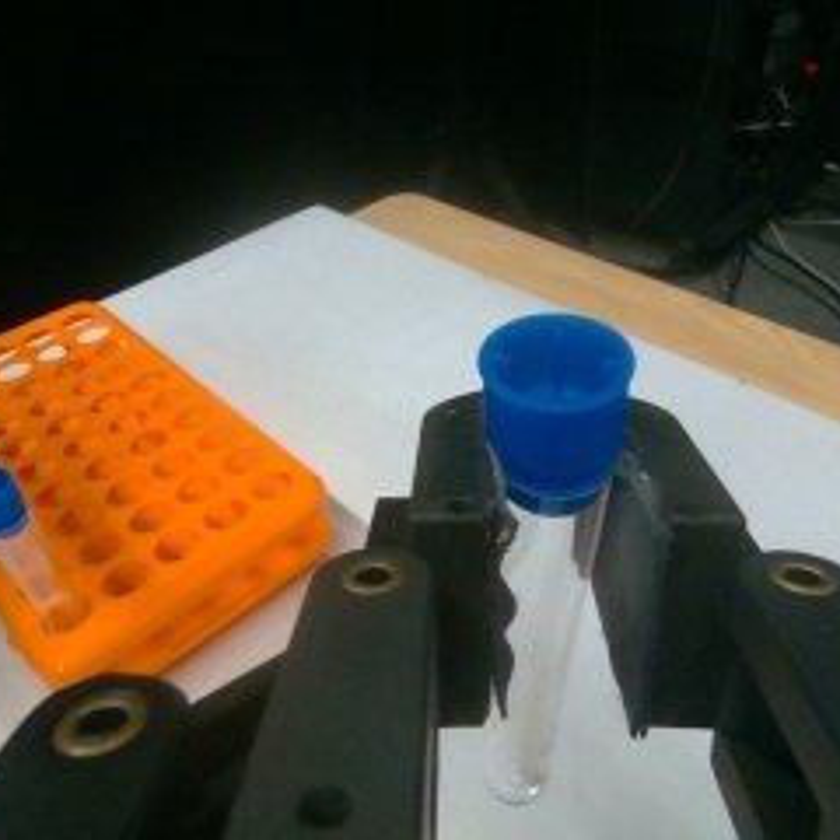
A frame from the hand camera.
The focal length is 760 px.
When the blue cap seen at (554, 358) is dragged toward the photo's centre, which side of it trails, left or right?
Right
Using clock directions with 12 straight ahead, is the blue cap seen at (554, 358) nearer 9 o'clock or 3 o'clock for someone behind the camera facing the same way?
3 o'clock
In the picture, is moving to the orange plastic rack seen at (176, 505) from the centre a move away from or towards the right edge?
Away from
